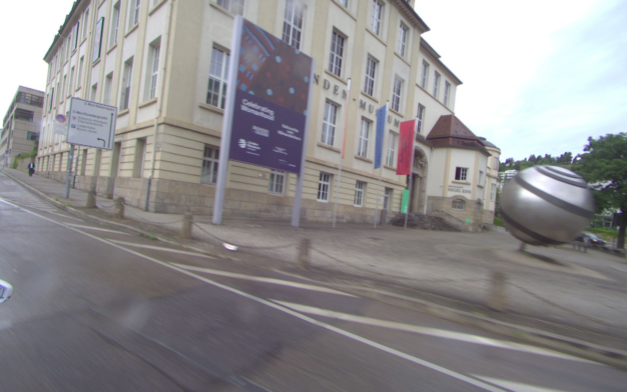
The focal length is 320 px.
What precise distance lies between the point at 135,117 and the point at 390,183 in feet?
64.6

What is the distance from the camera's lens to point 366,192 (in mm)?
25743

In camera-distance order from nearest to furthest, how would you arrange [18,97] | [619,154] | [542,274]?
[542,274]
[619,154]
[18,97]

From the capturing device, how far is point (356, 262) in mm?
8490

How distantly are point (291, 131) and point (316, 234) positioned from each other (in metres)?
4.86

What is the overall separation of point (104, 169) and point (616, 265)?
93.2 feet

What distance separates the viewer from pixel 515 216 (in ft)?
39.5

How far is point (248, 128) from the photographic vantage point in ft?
43.6

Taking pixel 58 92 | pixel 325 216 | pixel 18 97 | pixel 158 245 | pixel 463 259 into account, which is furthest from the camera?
pixel 18 97

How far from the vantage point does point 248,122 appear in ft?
43.7

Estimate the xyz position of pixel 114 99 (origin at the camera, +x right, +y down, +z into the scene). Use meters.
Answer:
(-12.43, -6.28, 20.02)

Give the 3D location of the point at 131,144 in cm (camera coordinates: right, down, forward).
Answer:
(-968, -306, 1702)

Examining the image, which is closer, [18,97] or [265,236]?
[265,236]

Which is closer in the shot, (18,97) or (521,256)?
(521,256)

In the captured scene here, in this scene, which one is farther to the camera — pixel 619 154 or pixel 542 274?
pixel 619 154

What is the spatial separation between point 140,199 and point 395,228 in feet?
52.4

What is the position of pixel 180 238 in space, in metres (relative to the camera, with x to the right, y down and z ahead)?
(-3.78, 0.93, 9.08)

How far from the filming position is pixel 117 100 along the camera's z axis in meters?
19.9

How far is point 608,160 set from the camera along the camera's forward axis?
26.5m

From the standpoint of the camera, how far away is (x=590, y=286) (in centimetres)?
880

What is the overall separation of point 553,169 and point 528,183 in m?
1.04

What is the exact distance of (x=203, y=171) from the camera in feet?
53.5

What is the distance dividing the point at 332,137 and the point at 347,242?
12.6 meters
